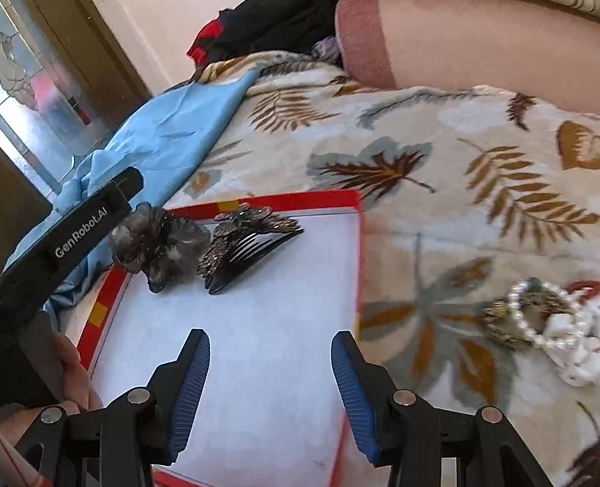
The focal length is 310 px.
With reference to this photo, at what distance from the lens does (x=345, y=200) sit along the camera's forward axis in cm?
28.6

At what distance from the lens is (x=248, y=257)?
261mm

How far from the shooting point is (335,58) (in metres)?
0.548

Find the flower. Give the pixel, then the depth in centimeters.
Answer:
(160, 243), 28.2 centimeters

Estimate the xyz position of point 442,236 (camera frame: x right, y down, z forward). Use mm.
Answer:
(127, -7, 252)

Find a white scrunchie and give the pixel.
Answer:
[590, 347]

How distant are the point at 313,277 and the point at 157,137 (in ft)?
1.568

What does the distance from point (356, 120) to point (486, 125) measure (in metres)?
0.185

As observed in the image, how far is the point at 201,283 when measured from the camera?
28.0cm

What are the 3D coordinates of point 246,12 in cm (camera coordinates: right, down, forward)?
(-11.5, -58.3, 60.0)

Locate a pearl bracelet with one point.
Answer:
(530, 312)

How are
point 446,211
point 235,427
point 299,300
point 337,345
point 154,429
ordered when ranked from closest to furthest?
point 154,429 → point 337,345 → point 235,427 → point 299,300 → point 446,211

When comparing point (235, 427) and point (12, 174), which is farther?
point (12, 174)

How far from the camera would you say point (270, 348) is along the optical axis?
22.5cm

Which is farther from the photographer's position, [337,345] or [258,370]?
[258,370]

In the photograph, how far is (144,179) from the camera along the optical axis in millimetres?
444

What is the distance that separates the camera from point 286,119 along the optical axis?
1.509ft

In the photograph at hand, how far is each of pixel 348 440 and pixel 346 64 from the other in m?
0.608

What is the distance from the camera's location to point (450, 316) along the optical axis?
0.684ft

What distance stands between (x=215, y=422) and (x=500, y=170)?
36.6cm
